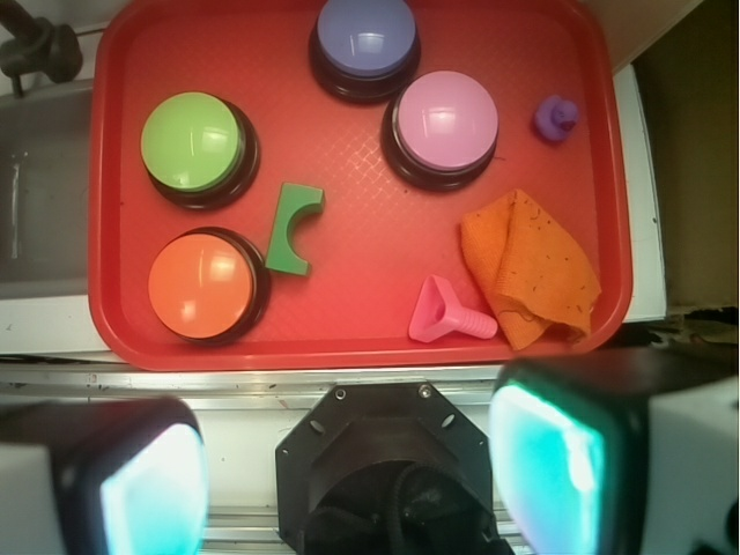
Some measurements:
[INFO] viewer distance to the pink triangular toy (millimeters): 262
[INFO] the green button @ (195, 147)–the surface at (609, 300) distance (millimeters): 328
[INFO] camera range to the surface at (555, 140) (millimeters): 300
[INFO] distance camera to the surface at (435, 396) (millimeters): 272
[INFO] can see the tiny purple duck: yes
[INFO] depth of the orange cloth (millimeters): 269
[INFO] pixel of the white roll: not in this picture
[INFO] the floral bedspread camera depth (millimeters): can't see any floral bedspread
